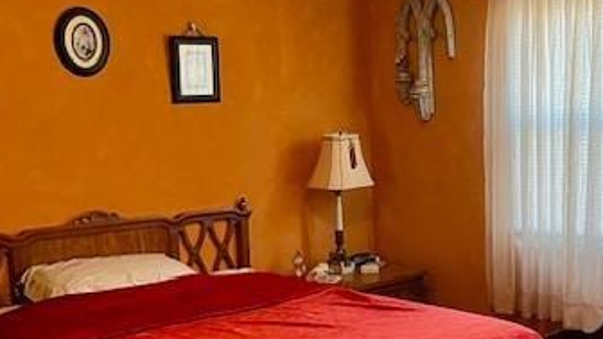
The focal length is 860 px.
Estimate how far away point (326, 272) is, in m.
4.338
